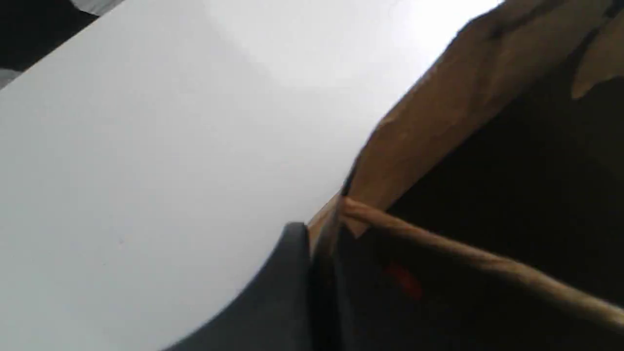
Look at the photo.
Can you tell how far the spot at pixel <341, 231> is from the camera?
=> Approximately 11 cm.
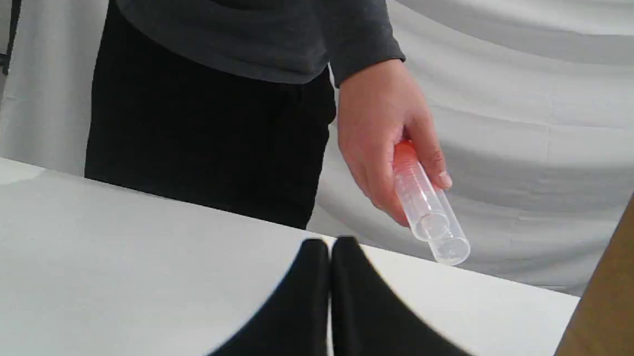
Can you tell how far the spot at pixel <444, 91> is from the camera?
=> Approximately 124 cm.
